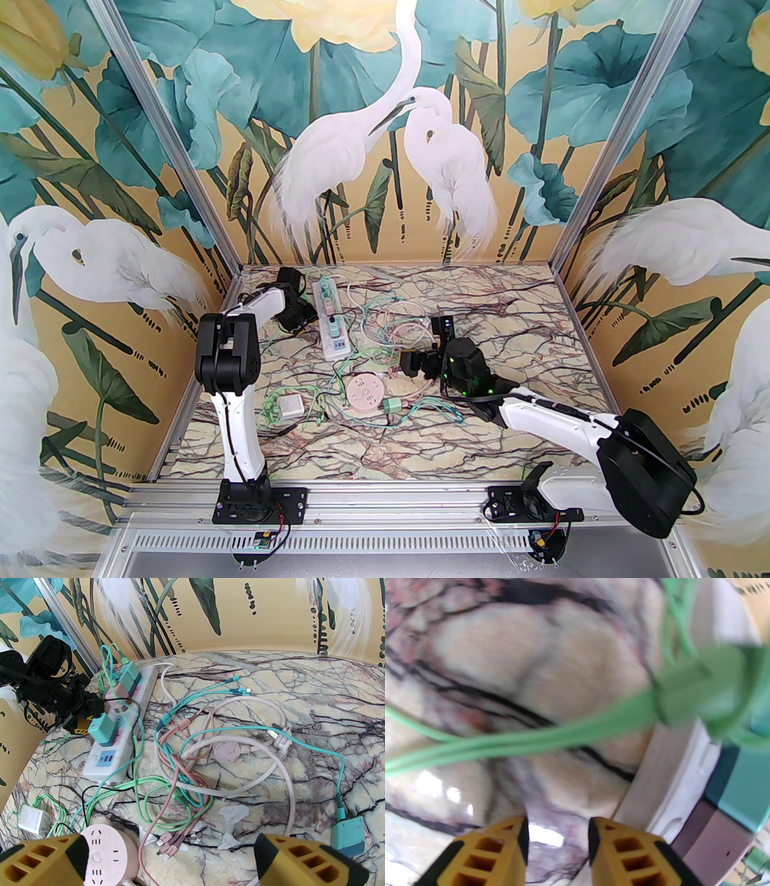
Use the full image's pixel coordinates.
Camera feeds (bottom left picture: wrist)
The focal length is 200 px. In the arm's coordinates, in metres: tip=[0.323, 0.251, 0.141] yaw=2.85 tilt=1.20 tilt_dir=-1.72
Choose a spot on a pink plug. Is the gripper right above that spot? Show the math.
Pink plug: at (119, 693)
Spot straight below the gripper: (221, 854)
Offset right in the picture ~ -0.158 m
Offset up in the picture ~ 0.300 m
Picture right, in the arm's axes = (cos(yaw), sin(yaw)) = (cos(2.85), sin(2.85)) = (-0.958, 0.287)
Picture up, in the arm's axes = (-sin(yaw), cos(yaw)) = (-0.287, -0.958)
Move = offset right * picture right + offset up * picture up = -0.158 * (-0.958, 0.287) + 0.300 * (-0.287, -0.958) = (0.065, -0.333) m
Goal = tip + move = (0.323, 0.251) + (0.065, -0.333) = (0.388, -0.082) m
Length of the move = sqrt(0.065**2 + (-0.333)**2) = 0.339 m
Lined up (within 0.02 m)? 0.339 >= 0.02, so no
